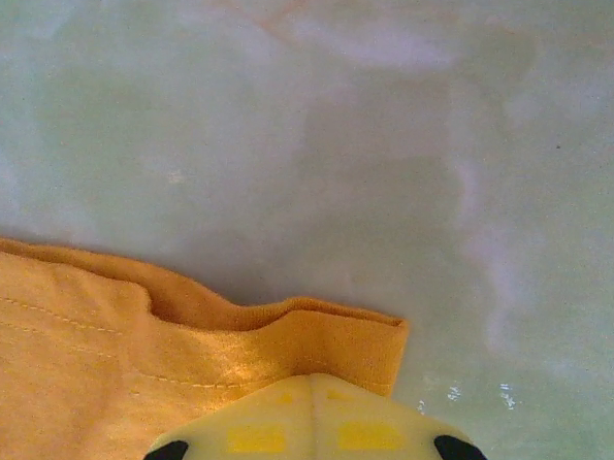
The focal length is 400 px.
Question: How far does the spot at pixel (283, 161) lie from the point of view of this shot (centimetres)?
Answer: ~8.2 cm

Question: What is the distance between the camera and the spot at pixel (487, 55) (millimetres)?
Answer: ~72 mm

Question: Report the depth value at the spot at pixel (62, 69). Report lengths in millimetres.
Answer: ~84 mm

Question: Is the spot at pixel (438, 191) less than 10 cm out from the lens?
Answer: yes

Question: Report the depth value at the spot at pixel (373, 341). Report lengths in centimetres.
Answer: ~8.8 cm

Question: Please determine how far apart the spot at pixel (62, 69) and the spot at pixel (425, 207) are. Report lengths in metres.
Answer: ~0.081 m

